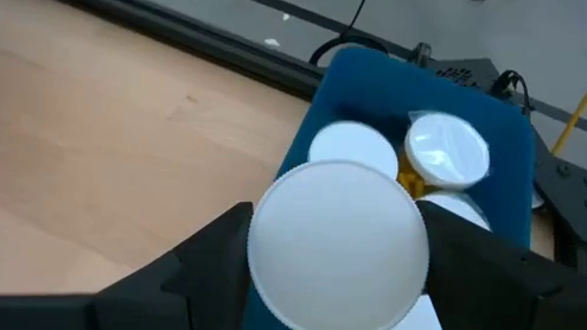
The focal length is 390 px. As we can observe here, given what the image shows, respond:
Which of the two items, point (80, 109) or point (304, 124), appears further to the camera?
point (80, 109)

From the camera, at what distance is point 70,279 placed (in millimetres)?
204

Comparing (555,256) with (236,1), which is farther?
(236,1)

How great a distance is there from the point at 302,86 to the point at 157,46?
0.118m

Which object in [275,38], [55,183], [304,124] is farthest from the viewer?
[275,38]

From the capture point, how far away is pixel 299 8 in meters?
1.649

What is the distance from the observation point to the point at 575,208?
24.8 centimetres

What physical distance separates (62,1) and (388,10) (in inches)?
65.79

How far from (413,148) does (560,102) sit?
5.818 feet

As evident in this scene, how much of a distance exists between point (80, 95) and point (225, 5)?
147.2cm

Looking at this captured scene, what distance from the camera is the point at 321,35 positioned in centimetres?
158.7

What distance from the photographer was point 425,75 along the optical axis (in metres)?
0.227

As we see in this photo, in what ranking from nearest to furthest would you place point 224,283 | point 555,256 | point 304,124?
point 224,283, point 304,124, point 555,256

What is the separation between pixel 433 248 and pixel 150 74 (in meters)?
0.249

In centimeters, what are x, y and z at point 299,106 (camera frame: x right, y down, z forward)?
(0.4, -4.4, 28.5)

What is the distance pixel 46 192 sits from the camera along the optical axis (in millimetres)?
225

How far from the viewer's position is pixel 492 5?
1.883 meters

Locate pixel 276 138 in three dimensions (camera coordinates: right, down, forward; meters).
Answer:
(-0.012, -0.019, 0.269)

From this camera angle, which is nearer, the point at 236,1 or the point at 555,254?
the point at 555,254

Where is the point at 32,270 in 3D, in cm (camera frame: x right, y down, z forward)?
(-13.8, 5.6, 20.4)

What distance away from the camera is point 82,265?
0.208 metres

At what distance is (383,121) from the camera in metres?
0.237

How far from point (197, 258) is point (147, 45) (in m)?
0.264
